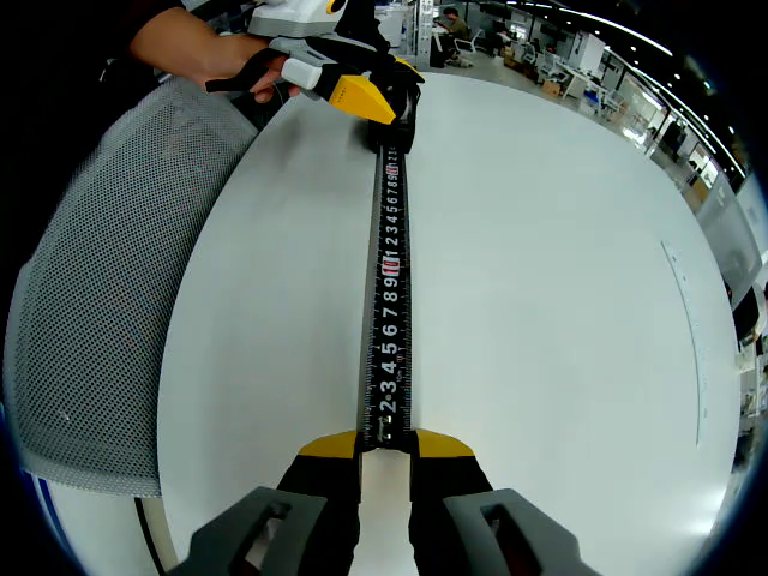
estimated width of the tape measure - 21 mm.
